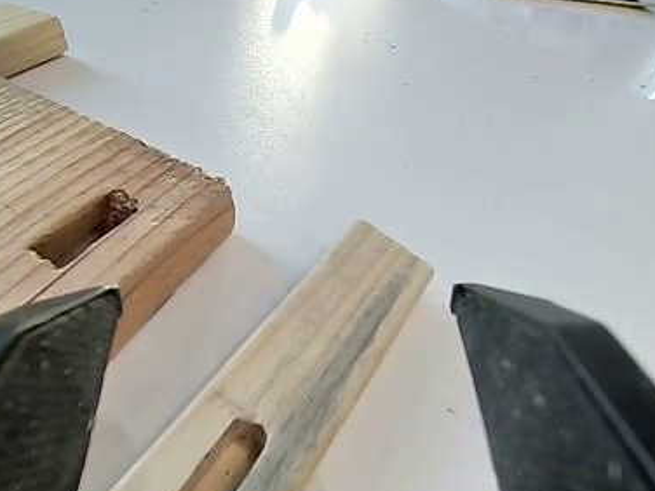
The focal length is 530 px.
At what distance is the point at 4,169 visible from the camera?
171 mm

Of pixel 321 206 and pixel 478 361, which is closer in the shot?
pixel 478 361

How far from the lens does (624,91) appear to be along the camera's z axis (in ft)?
1.35

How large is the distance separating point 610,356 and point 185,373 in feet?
0.38

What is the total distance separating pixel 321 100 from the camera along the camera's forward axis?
0.30 m

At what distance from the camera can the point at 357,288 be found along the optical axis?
169 mm

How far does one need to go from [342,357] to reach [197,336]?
0.05 metres

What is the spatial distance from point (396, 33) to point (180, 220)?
294mm

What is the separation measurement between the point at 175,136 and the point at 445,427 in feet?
0.56

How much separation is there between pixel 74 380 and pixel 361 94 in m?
0.27

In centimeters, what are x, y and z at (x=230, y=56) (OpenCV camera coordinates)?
(-5.8, -11.2, 31.9)

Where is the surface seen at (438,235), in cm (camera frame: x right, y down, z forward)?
(4.7, -0.4, 23.0)

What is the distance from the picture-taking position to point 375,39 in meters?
0.39

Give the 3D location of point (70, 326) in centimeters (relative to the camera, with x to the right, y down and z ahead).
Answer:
(-4.1, 1.3, 8.2)

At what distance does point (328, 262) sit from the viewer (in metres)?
0.17

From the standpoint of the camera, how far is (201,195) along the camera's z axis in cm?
18.2

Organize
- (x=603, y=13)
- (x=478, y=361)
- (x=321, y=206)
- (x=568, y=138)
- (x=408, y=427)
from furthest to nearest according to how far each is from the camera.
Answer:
(x=603, y=13) → (x=568, y=138) → (x=321, y=206) → (x=408, y=427) → (x=478, y=361)

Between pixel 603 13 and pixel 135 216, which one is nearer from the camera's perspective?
pixel 135 216

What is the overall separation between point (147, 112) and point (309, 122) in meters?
0.08

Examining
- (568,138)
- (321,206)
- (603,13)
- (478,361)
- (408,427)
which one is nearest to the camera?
(478,361)

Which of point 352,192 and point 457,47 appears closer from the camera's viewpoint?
point 352,192

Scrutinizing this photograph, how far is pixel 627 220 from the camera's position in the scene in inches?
10.82

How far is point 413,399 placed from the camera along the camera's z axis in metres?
0.17
